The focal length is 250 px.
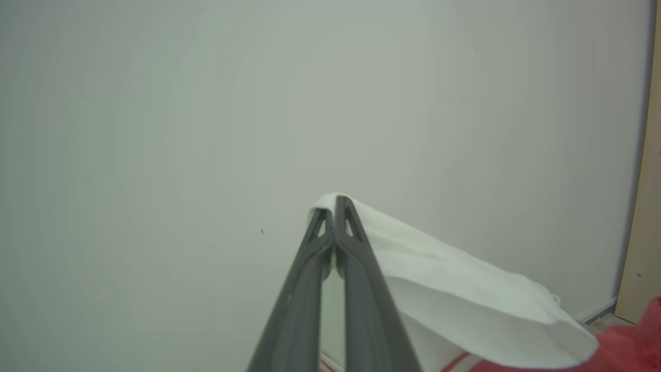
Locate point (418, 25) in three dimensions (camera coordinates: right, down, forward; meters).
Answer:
(0.175, -0.346, 0.489)

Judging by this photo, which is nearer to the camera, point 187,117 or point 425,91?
point 187,117

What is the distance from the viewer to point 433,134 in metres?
0.547

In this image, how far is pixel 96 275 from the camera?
36.5cm

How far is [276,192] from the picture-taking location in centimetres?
45.3

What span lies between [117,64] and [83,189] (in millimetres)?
189

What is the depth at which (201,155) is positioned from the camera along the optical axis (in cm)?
40.4

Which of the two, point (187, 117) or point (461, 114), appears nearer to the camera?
point (187, 117)

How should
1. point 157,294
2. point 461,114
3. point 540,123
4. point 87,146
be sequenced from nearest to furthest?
point 87,146 < point 157,294 < point 461,114 < point 540,123

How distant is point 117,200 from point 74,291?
0.496 ft

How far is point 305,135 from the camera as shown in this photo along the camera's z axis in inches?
18.05

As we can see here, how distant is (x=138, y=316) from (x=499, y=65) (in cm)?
89.1

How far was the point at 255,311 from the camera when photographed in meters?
0.457

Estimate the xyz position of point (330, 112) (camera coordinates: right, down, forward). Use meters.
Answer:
(0.001, -0.159, 0.466)

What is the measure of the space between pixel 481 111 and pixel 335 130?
0.371 metres

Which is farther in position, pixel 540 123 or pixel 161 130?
pixel 540 123

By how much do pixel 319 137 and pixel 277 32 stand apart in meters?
0.187

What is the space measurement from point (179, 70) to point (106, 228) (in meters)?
0.265

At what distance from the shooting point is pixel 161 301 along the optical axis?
40.0 cm

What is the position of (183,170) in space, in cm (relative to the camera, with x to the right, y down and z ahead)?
(-23.5, -4.3, 39.8)

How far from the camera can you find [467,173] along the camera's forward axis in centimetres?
60.3

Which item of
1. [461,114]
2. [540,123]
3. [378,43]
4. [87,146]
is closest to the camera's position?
[87,146]

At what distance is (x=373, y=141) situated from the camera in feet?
1.662
